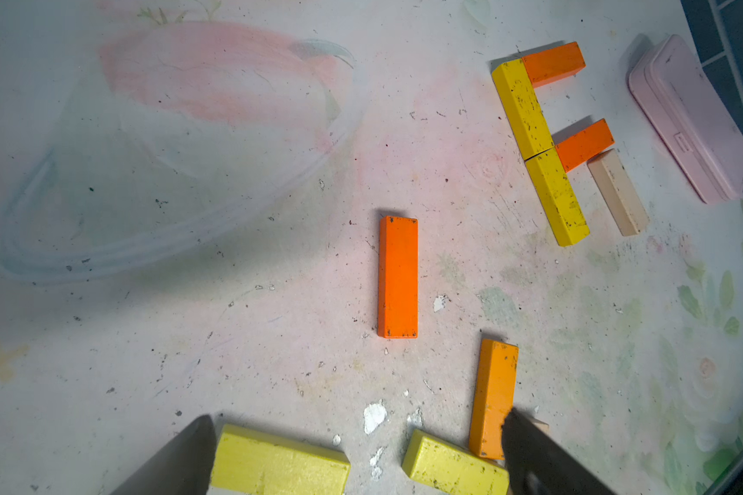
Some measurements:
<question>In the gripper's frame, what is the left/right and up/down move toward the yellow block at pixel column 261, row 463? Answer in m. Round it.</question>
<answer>0.06 m to the left, 0.11 m down</answer>
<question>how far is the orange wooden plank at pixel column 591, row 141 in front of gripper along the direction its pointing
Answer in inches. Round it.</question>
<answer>approximately 10 in</answer>
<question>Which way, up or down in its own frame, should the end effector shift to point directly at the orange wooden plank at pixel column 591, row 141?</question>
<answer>up</answer>
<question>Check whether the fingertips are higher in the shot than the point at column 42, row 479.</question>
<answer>yes</answer>
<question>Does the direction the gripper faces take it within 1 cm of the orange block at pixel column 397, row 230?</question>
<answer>no</answer>
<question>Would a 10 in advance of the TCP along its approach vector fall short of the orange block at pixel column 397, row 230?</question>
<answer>no</answer>
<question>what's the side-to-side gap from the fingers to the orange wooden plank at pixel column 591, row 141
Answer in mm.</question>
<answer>244 mm to the right</answer>
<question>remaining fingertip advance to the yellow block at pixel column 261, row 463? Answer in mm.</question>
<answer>approximately 46 mm</answer>
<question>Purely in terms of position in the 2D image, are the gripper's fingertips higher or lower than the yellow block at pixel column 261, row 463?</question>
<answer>higher</answer>
